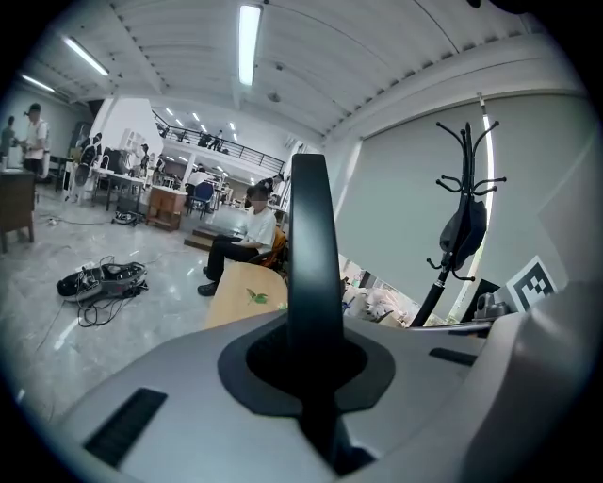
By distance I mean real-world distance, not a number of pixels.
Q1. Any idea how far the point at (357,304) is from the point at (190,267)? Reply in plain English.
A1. The distance from the point at (357,304) to the point at (190,267) is 1.96 m.

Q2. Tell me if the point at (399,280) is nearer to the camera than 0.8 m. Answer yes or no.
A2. No.

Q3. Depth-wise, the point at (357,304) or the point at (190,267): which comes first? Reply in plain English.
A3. Looking at the point at (357,304) and the point at (190,267), what sits nearer the lens is the point at (357,304).

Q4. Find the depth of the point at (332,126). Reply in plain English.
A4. The point at (332,126) lies at roughly 2.41 m from the camera.

